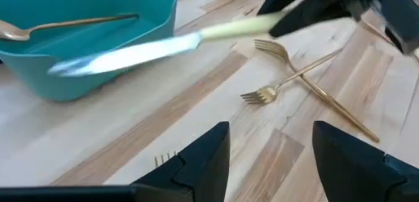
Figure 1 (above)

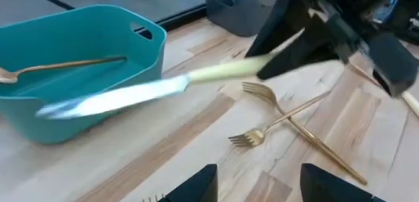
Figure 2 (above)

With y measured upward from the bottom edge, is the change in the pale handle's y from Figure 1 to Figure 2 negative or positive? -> negative
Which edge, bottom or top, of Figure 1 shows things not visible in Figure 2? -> bottom
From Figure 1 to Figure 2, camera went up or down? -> up
